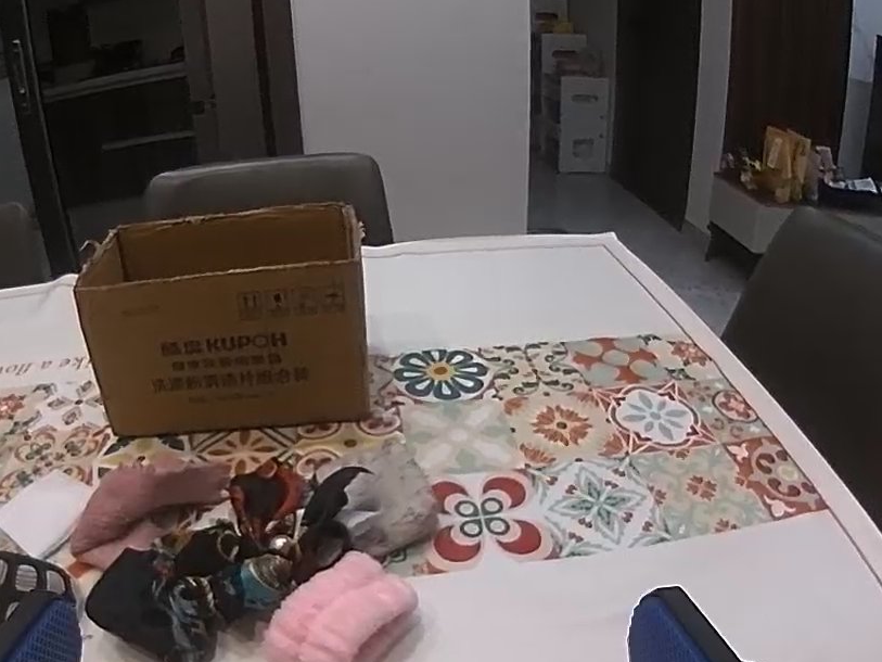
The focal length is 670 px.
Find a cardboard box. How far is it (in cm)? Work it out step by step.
Location: (215, 319)
Opposite edges: (83, 331), (364, 309)
Apparent size = √((364 − 83)² + (331 − 309)²) = 282 px
True size ≈ 22.8 cm
Distance = focal length × true size ÷ apparent size = 670 × 22.8 ÷ 282 = 54.2 cm
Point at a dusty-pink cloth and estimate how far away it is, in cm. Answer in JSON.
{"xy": [335, 627], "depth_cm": 34.8}
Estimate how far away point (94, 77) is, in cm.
328.8
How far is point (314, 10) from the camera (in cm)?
142.1
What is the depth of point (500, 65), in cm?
150.7
